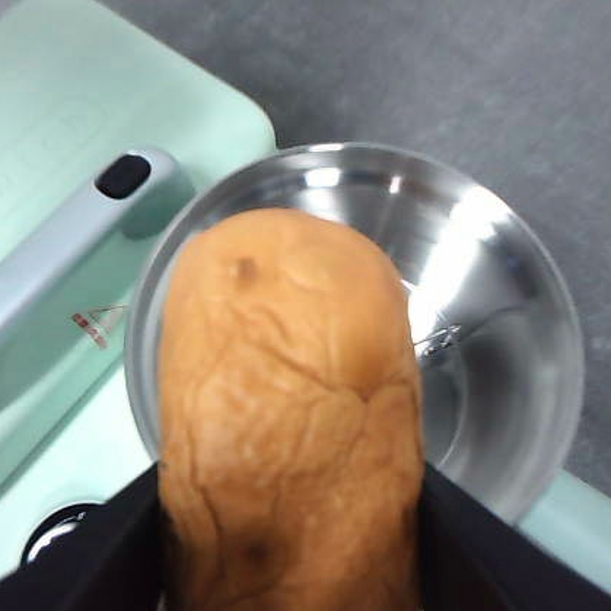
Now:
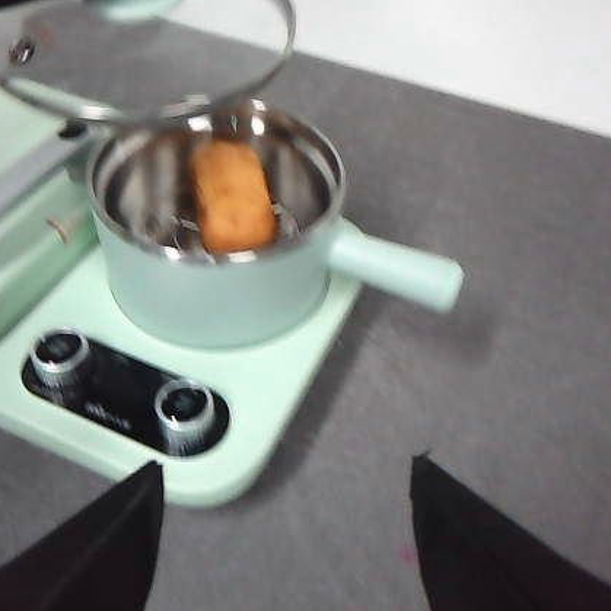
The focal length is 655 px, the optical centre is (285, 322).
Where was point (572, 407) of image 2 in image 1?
out of view
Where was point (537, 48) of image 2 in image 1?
out of view
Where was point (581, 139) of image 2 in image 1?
out of view
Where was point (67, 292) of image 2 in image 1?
[104, 412]
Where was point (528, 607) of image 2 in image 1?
on the gripper
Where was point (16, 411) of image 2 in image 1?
out of view
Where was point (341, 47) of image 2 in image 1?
out of view
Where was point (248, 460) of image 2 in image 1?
out of view
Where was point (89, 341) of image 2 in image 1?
hidden
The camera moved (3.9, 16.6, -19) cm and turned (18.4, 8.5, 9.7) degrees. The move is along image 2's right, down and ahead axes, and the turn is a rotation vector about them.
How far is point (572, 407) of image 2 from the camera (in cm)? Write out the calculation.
In image 1: out of view, so can't triangulate
Depth by eye: about 47.6 cm
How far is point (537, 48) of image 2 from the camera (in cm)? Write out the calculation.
In image 1: out of view, so can't triangulate
Depth by eye: about 68.3 cm
